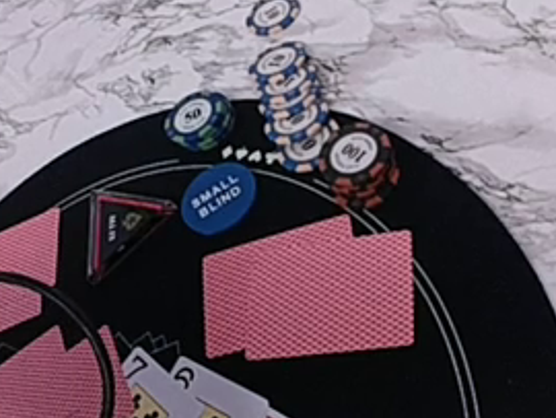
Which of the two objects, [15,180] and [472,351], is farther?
[15,180]

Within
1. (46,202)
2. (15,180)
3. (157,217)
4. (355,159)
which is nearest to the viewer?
(355,159)

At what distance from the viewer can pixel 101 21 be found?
23.23 inches

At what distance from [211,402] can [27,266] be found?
0.608 ft

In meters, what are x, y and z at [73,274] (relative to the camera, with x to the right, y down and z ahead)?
(-0.131, 0.040, 0.440)

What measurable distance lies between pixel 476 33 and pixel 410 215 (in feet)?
0.438

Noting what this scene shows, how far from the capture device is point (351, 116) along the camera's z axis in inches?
16.39

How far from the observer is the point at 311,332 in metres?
0.351

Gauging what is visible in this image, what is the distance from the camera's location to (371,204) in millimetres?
376

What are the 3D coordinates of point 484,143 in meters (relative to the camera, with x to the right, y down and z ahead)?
(0.111, -0.037, 0.373)

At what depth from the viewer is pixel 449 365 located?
31.4 centimetres

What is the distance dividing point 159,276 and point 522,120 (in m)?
0.223

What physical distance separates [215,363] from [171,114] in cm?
17.2

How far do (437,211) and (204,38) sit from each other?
24.4cm

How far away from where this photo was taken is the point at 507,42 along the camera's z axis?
404mm

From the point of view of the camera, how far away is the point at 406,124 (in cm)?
40.0

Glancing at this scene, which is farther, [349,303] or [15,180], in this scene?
[15,180]

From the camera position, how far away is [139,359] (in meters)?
0.385

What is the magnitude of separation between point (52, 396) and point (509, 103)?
31.3cm

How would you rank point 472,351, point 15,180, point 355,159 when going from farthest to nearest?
point 15,180, point 355,159, point 472,351

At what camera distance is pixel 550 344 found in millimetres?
300

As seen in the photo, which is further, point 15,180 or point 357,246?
point 15,180

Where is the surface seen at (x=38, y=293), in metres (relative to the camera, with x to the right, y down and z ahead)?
(-0.155, 0.052, 0.438)
